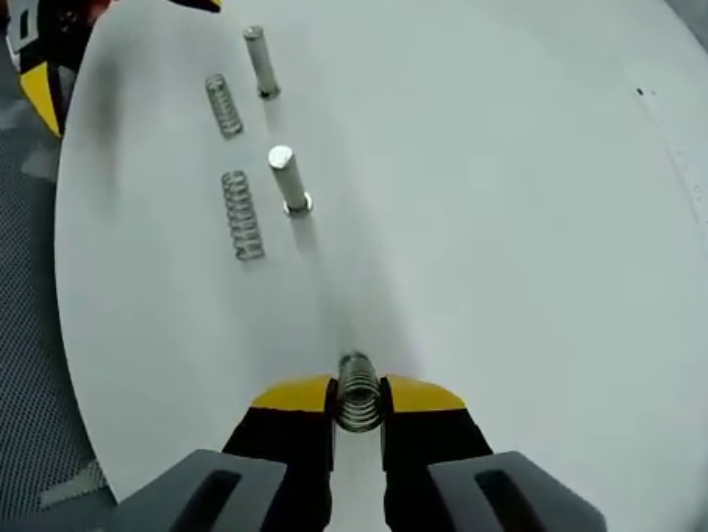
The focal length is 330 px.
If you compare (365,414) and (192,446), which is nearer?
(365,414)

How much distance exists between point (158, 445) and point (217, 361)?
73 mm

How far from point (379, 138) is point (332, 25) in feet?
0.400

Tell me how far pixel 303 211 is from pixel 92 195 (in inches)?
6.48

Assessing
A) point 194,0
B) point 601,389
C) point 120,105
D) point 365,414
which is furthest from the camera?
point 120,105

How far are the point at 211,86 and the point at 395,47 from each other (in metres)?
0.144

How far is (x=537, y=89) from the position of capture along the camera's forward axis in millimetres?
211

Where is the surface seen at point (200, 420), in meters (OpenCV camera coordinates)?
(-0.086, 0.090, 0.158)

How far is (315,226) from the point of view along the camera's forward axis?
18.2 cm

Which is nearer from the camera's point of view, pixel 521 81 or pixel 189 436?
pixel 189 436

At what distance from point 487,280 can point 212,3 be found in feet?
0.788

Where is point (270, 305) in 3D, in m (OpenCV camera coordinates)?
(-0.045, 0.021, 0.173)

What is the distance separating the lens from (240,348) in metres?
0.168

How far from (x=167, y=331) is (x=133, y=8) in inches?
14.61

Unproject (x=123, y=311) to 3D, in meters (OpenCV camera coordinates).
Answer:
(-0.142, 0.032, 0.169)

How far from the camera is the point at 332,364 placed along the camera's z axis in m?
0.168

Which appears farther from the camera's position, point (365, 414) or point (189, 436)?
point (189, 436)

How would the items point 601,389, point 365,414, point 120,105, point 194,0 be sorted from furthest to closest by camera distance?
point 120,105, point 601,389, point 194,0, point 365,414

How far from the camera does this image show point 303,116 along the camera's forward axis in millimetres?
197

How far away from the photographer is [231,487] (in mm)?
53

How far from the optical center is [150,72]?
0.206 meters

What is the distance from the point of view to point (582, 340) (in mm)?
172

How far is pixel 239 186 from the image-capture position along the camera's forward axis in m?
0.186
